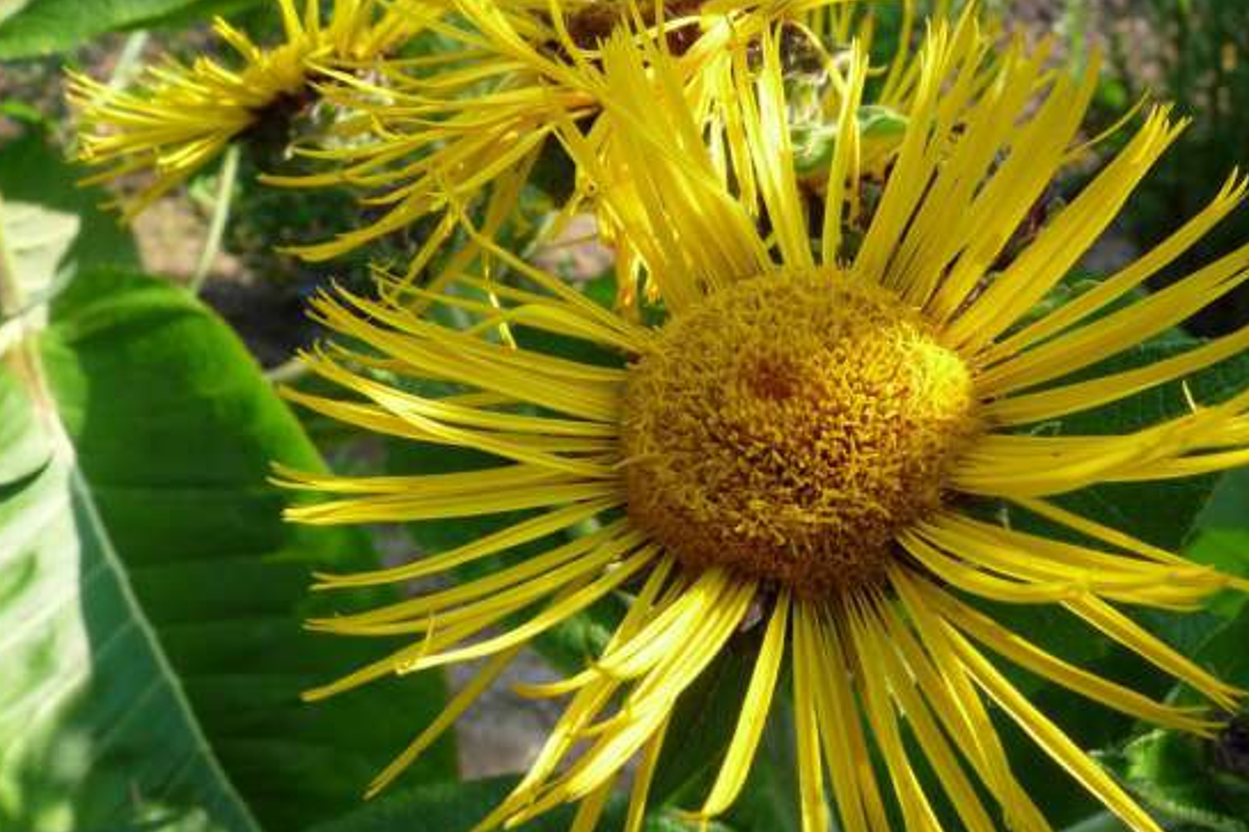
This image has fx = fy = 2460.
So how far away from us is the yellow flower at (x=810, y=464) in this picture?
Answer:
Maybe 0.195 m.
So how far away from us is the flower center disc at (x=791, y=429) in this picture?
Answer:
Maybe 0.197 m.
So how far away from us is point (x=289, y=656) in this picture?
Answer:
Maybe 0.296 m.
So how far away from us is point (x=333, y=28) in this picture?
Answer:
Maybe 0.255 m.
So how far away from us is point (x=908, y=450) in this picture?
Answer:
Maybe 0.195 m.
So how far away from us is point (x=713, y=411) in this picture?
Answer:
Maybe 0.199 m.
